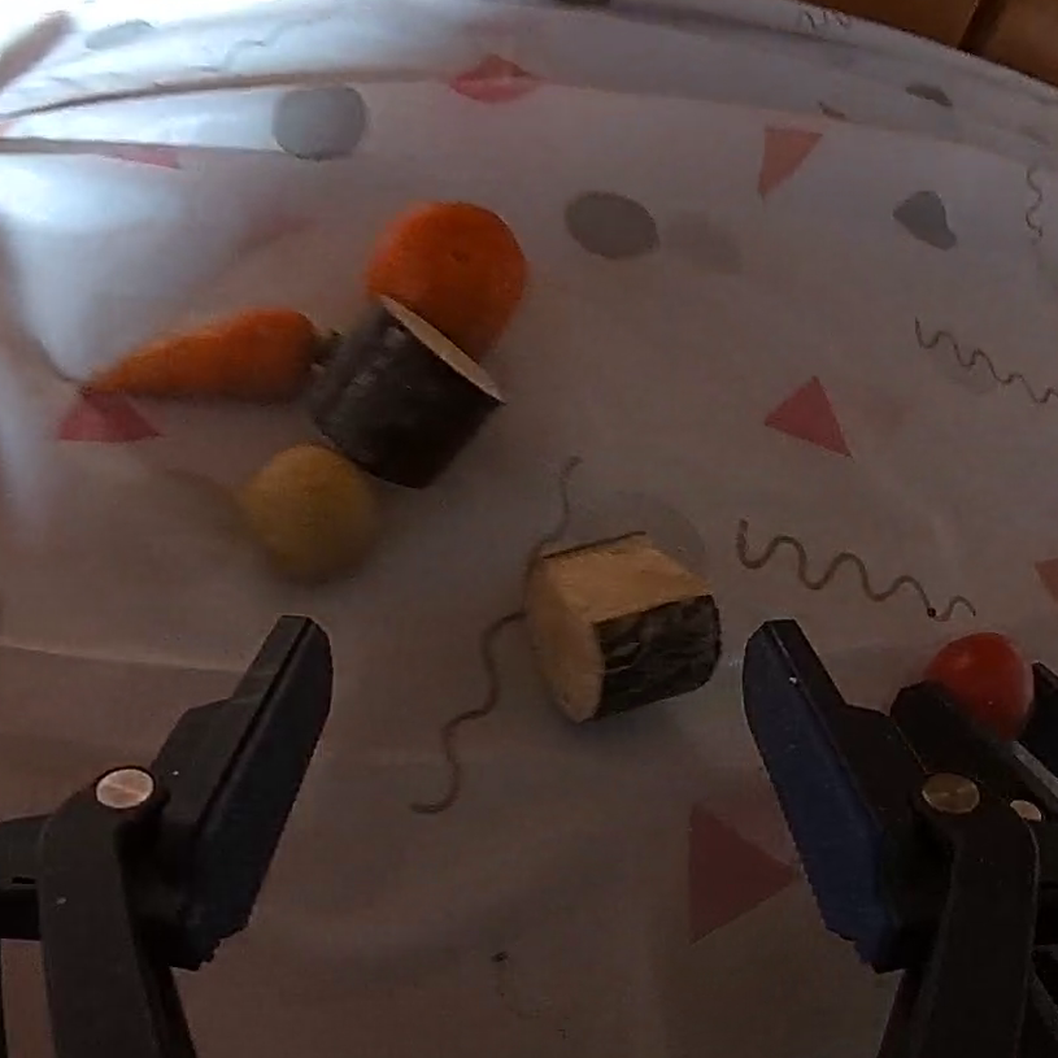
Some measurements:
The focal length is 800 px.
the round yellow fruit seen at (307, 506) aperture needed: 2.5 cm
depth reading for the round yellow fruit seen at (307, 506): 14.8 cm
